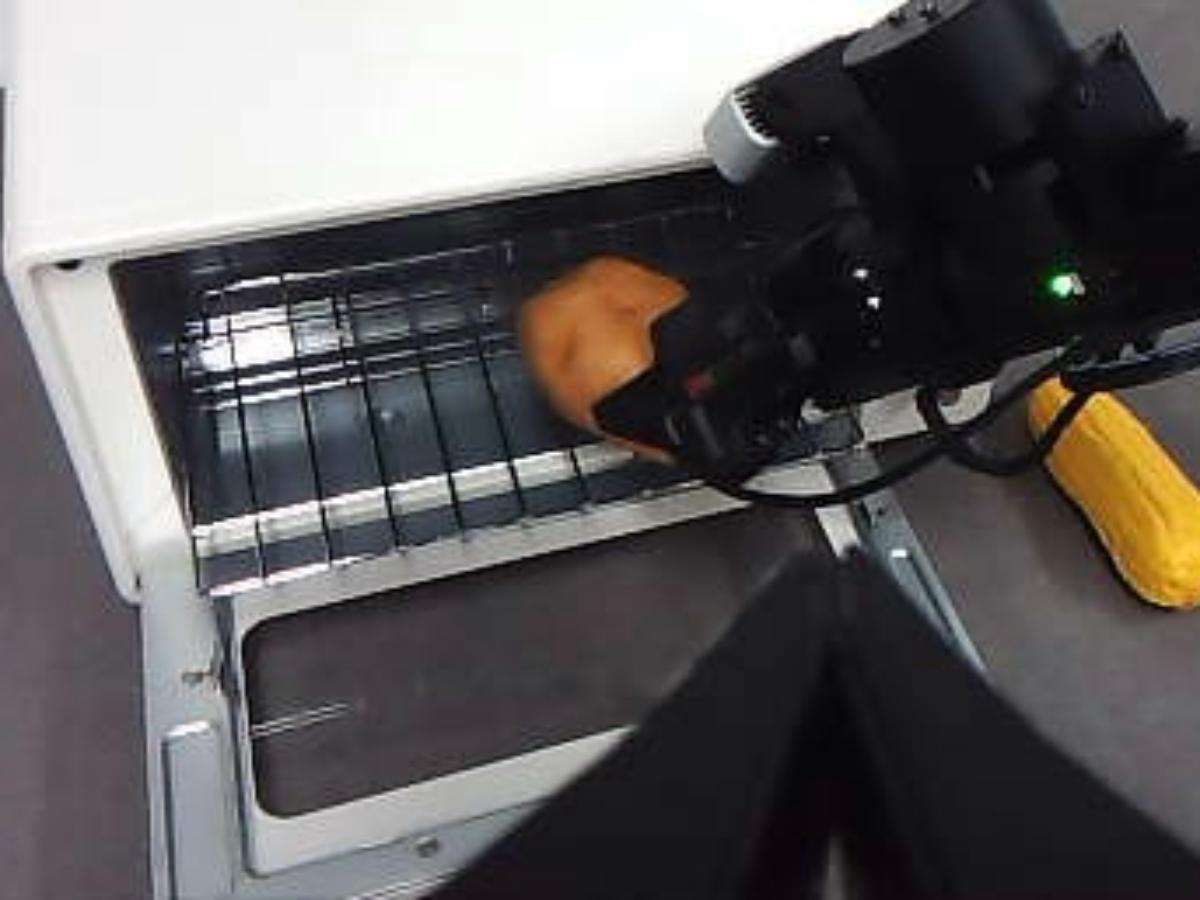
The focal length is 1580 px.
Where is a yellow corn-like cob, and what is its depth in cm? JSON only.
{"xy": [1163, 530], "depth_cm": 65.2}
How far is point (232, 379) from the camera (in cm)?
67.8
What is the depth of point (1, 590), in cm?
63.9
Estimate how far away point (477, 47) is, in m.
0.59
